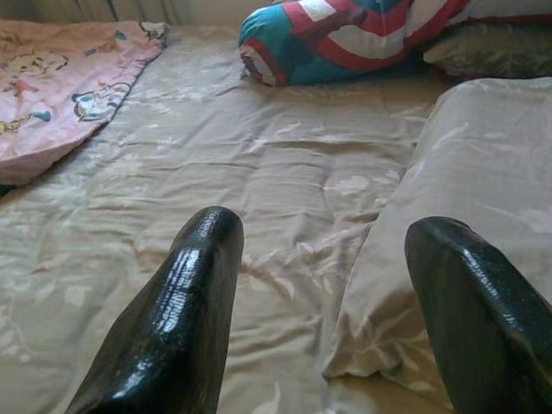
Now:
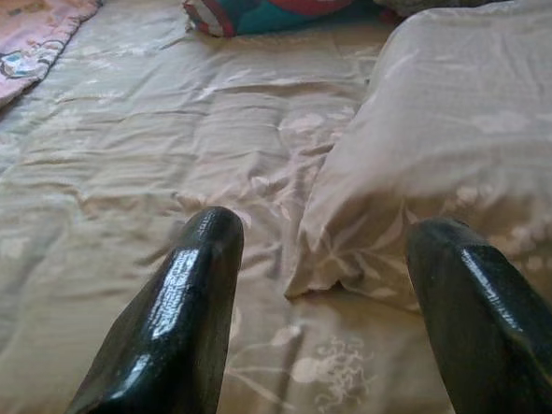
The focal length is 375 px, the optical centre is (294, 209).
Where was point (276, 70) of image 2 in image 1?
[325, 125]
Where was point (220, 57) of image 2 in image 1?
[272, 108]
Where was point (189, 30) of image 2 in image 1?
[243, 77]
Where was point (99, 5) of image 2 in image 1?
[163, 46]
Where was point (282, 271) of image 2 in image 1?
[321, 347]
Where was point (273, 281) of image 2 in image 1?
[311, 358]
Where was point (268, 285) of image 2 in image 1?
[307, 362]
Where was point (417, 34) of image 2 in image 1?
[467, 105]
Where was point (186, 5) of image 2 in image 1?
[243, 56]
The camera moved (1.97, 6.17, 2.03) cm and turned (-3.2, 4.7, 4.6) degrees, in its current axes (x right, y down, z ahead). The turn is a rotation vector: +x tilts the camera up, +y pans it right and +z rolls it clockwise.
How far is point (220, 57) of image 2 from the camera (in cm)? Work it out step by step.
Same point in image 1: (272, 108)
Lens distortion: small
Corrected for the turn = (272, 108) rotated by (3.2, -4.7, -4.6) degrees = (231, 88)
Disparity in y = 88 - 57 = 31 px
Pixels from centre = 88 - 209 = -121 px
Depth = (focal length · move down - pixels from centre · move ahead) / disparity = (375 · 6.17 - (-121) · 2.03) / 31 = (2313.75 - (-245.63)) / 31 = 2559.38 / 31 = 82.6 cm
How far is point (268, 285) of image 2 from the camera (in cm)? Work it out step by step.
Same point in image 1: (307, 362)
Lens distortion: small
Corrected for the turn = (307, 362) rotated by (3.2, -4.7, -4.6) degrees = (287, 338)
Disparity in y = 338 - 285 = 53 px
Pixels from centre = 338 - 209 = 129 px
Depth = (focal length · move down - pixels from centre · move ahead) / disparity = (375 · 6.17 - 129 · 2.03) / 53 = (2313.75 - 261.87) / 53 = 2051.88 / 53 = 38.7 cm
